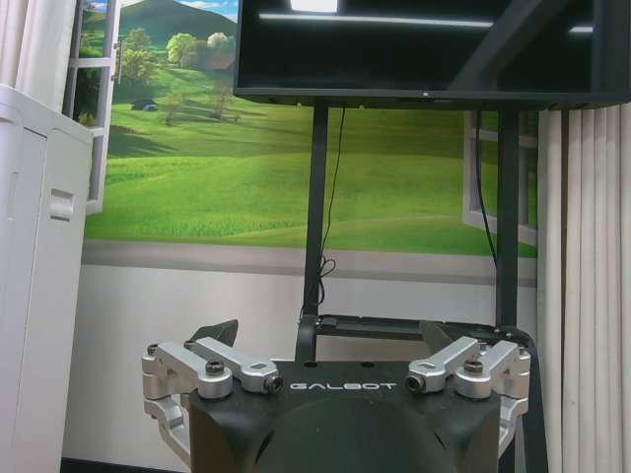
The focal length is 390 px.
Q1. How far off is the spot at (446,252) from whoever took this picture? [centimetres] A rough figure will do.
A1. 115 cm

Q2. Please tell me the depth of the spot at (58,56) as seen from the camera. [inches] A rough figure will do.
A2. 49 in

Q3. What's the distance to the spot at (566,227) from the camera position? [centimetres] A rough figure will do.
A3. 98 cm

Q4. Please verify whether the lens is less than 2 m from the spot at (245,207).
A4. yes

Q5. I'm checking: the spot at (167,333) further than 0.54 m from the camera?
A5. yes

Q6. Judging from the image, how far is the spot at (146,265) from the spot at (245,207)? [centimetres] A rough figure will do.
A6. 38 cm

